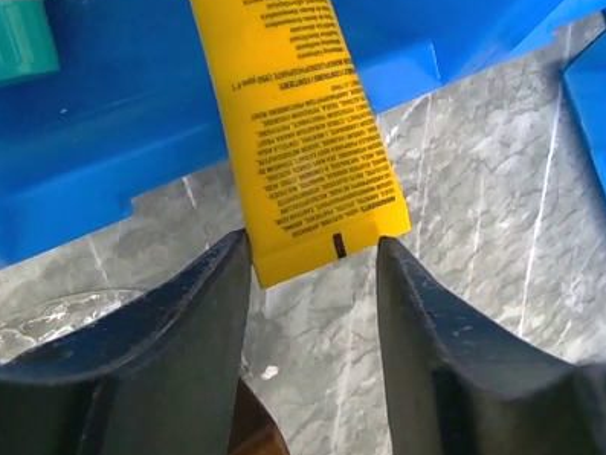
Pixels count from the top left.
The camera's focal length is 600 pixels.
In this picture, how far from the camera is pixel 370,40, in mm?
187 mm
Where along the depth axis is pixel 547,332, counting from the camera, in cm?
31.8 cm
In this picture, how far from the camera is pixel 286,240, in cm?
14.4 cm
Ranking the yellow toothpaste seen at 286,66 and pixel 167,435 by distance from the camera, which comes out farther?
the yellow toothpaste seen at 286,66
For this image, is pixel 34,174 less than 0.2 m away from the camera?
yes
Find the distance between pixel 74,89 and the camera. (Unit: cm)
18.3 cm
